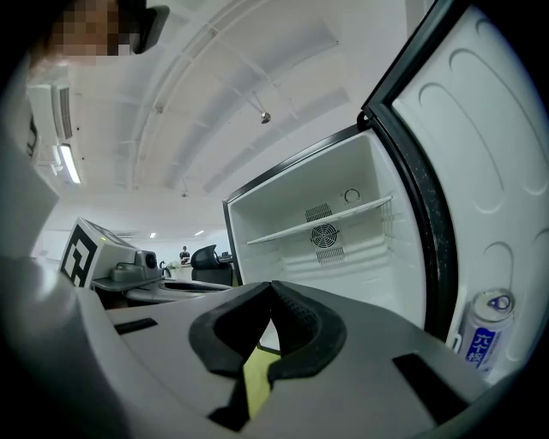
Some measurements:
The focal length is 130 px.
Operator: What's the camera's distance to the spot at (234,129)?
Robot: approx. 254 cm
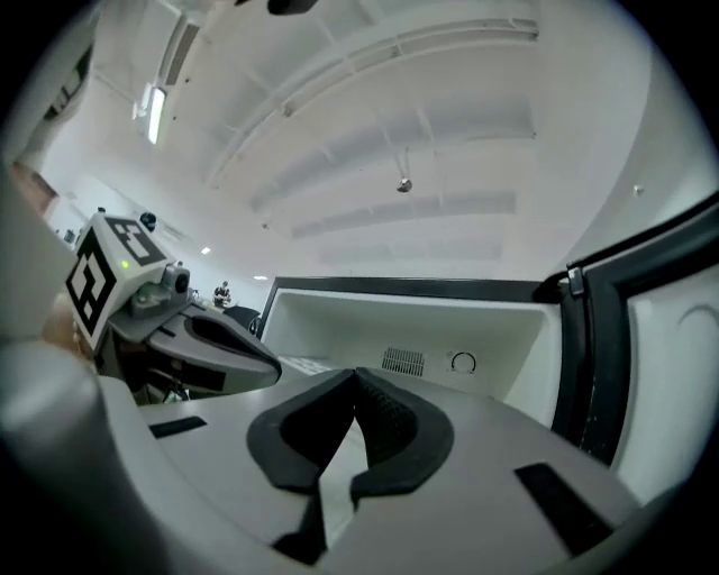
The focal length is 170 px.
Operator: What's the camera's distance to the spot at (412,229)?
Robot: approx. 334 cm
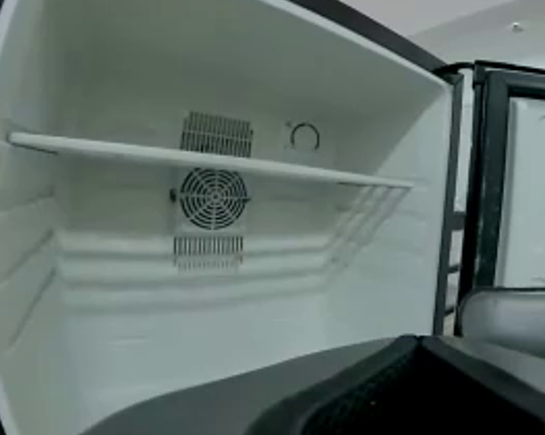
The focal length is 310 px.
Operator: What's the camera's distance to the spot at (537,220)?
Robot: approx. 23 cm
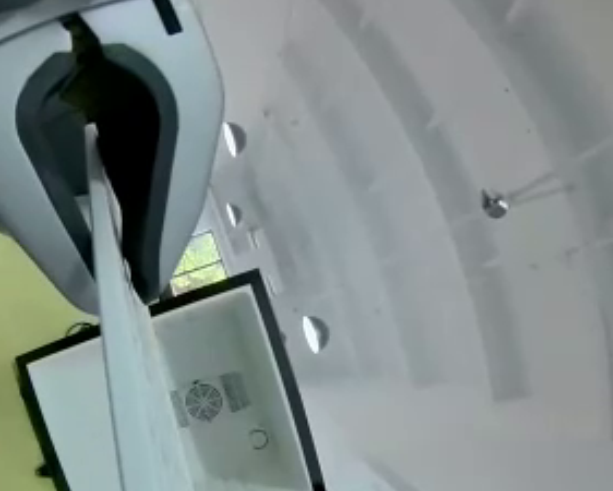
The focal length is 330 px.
Operator: What's the camera's distance to the spot at (241,129)?
Robot: approx. 509 cm
